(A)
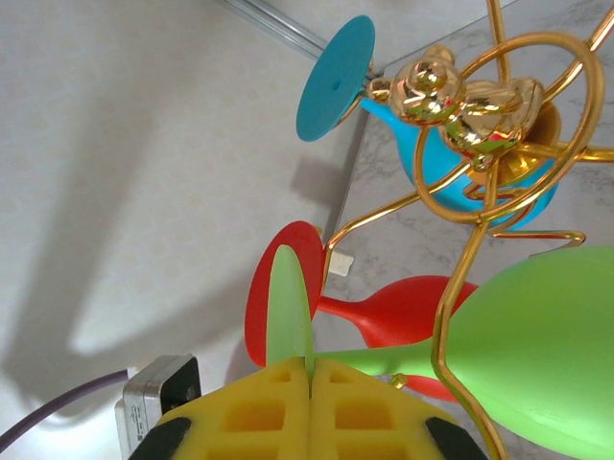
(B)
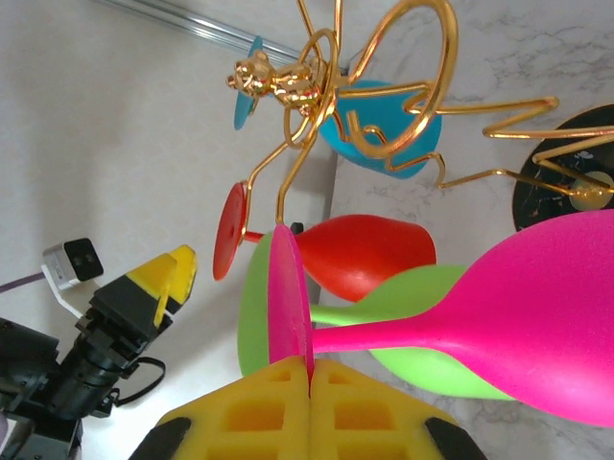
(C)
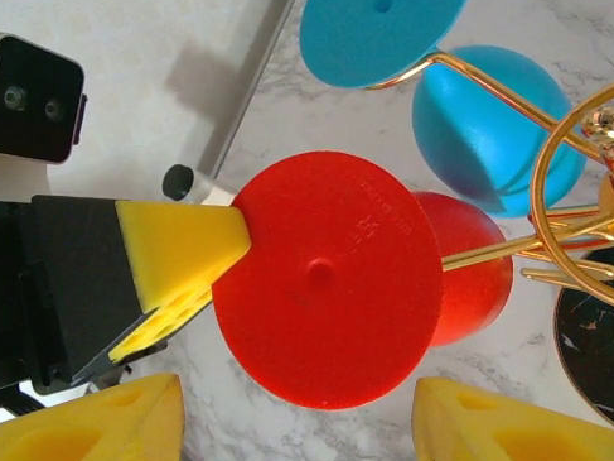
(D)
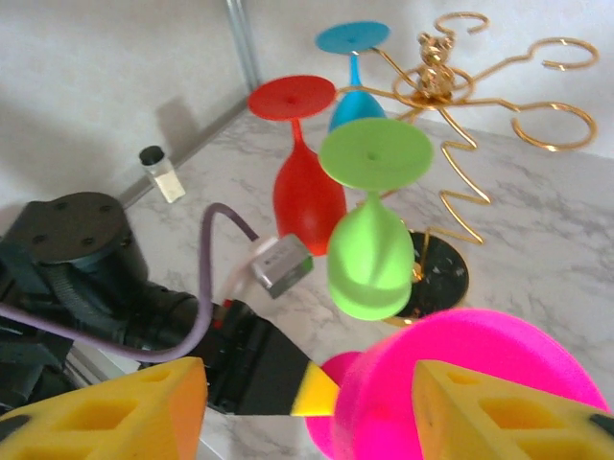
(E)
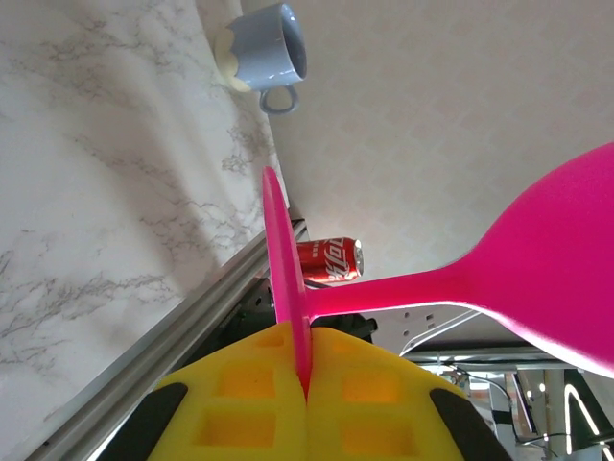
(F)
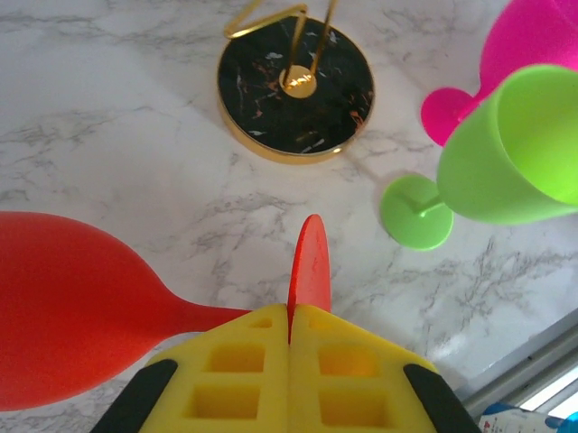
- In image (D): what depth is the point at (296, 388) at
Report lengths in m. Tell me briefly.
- It's about 0.235 metres away.
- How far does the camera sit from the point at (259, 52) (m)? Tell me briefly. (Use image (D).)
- Roughly 0.935 metres from the viewpoint.
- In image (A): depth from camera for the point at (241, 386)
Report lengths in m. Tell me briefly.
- Approximately 0.075 metres.
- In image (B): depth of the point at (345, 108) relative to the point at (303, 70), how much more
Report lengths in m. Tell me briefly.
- Something like 0.112 metres.
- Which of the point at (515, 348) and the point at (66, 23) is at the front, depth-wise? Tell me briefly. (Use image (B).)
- The point at (515, 348) is closer to the camera.
